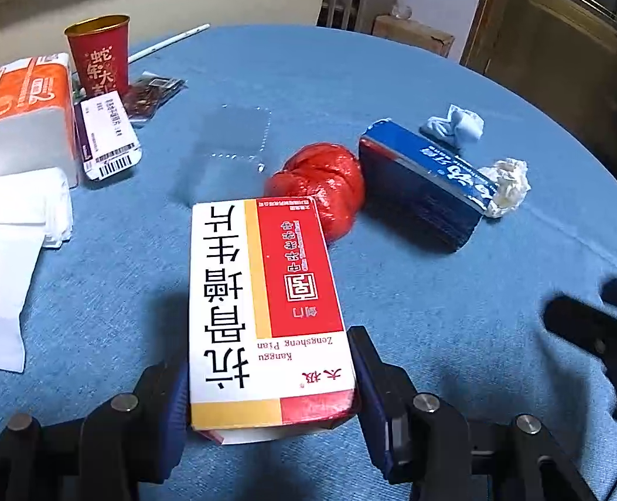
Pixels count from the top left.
Say how much deeper the blue table at pixel (447,88) sits than point (333,199). Answer in cm. Roughly is fine. Return JSON. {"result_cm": 28}
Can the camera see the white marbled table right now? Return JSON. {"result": false}
Kindly provide the distance between point (447,385) and point (442,240). Answer in cm. Roughly is fine. Return JSON. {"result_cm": 11}
What's the depth of the medicine box at pixel (266,310) in this frame (cm)? Roughly is fine. Return JSON. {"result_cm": 11}
